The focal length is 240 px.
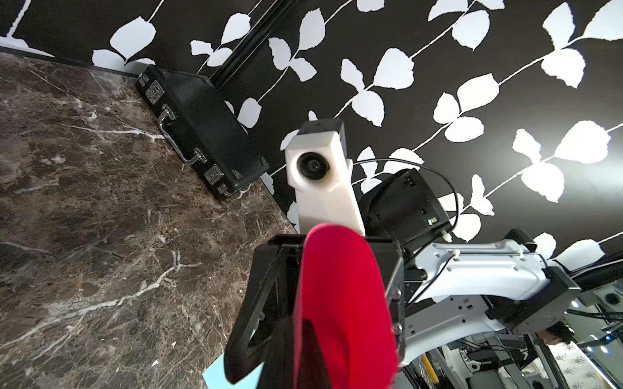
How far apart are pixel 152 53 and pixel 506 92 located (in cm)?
83.8

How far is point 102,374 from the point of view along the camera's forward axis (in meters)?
0.24

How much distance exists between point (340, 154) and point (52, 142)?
40.2cm

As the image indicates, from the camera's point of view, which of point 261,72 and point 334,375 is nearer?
point 334,375

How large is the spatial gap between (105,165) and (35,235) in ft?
0.44

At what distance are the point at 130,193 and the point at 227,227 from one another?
18.8 centimetres

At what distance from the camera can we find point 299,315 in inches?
3.48

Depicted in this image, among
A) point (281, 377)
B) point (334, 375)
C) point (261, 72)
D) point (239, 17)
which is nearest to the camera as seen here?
point (281, 377)

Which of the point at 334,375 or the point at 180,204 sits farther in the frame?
the point at 180,204

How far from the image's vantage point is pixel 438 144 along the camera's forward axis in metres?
0.68

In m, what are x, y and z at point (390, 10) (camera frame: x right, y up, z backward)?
(0.199, 0.441, -0.633)

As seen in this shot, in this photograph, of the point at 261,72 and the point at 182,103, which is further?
the point at 261,72

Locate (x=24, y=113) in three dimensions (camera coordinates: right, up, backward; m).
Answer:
(-0.377, 0.099, -0.296)

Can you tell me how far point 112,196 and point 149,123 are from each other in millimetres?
196

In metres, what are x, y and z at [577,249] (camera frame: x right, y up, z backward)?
(0.672, -0.132, -0.664)

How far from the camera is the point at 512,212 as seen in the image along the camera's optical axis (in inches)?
26.75

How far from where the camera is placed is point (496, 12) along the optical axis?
586 millimetres

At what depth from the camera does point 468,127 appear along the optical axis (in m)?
0.66

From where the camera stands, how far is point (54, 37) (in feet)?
1.24

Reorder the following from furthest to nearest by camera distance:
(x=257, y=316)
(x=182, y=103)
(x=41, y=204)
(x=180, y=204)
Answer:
(x=182, y=103)
(x=180, y=204)
(x=41, y=204)
(x=257, y=316)

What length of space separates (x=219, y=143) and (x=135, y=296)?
0.33 meters

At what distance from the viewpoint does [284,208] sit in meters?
0.84

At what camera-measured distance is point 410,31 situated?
24.96 inches
